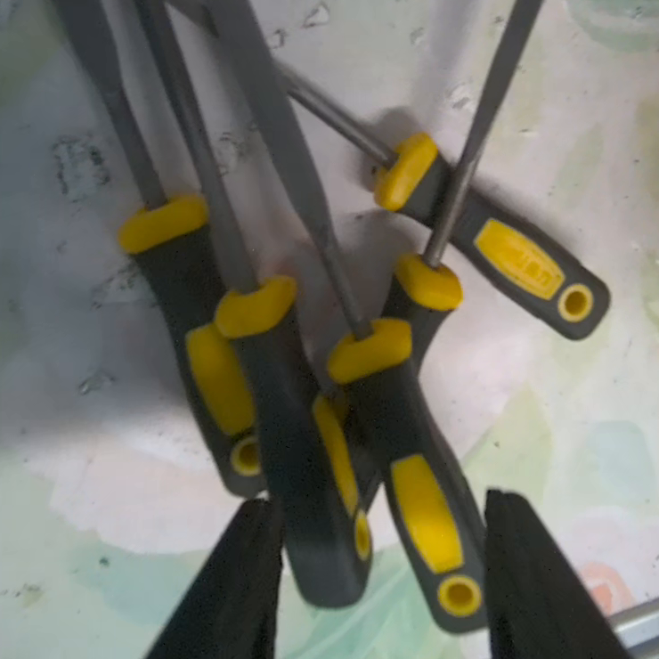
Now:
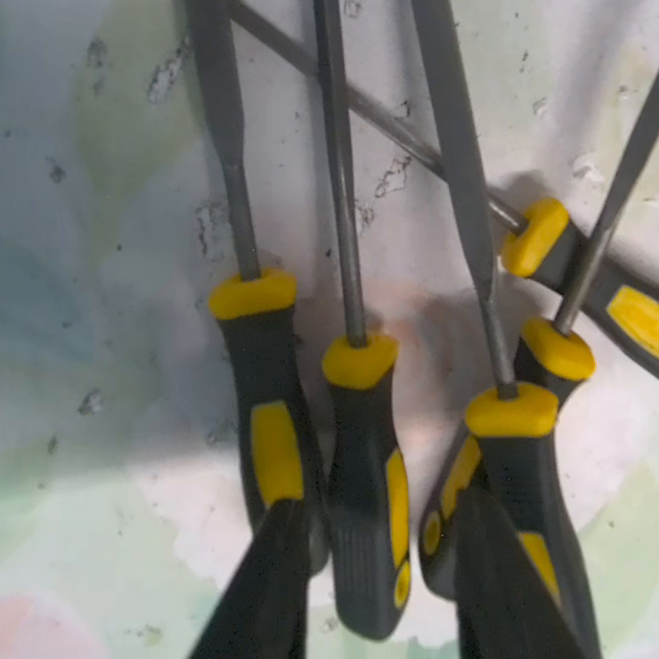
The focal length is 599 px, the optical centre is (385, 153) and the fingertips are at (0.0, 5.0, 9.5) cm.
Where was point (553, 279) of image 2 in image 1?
[422, 212]
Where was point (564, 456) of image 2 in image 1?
[450, 384]
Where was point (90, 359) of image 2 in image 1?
out of view
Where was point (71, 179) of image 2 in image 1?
out of view
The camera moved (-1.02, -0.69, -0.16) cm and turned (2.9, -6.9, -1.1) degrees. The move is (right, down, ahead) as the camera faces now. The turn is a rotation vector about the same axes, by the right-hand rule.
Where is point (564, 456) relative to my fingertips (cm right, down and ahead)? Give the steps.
In image 1: (450, 384)
Lens distortion: small
Without the rotation = (450, 384) rotated by (-2.9, 6.9, 1.1) degrees = (522, 427)
Disparity in x = 522 − 564 = -42 px
Pixels from centre = 522 − 385 = 137 px
Depth = (focal length × move right − pixels from centre × move ahead) / disparity = (599 × (-1.02) − 137 × (-0.16)) / (-42) = (-610.98 − (-21.92)) / (-42) = -589.06 / (-42) = 14.0 cm
Right of the camera ≈ 4.2 cm
Down from the camera ≈ 6.6 cm
Offset = (right, down, depth) − fingertips = (4.2, 6.6, 14.0) − (0.0, 5.0, 9.5) = (4.2, 1.6, 4.5) cm
Is that point where the fingertips would close? no
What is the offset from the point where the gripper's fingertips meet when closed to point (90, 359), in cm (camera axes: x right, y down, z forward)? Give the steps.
In image 1: out of view, so can't triangulate
Depth ≈ 11.9 cm
Right of the camera ≈ -5.9 cm
Down from the camera ≈ 3.8 cm
Offset = (right, down, depth) − fingertips = (-5.9, 3.8, 11.9) − (0.0, 5.0, 9.5) = (-5.9, -1.2, 2.4) cm
Is that point where the fingertips would close? no
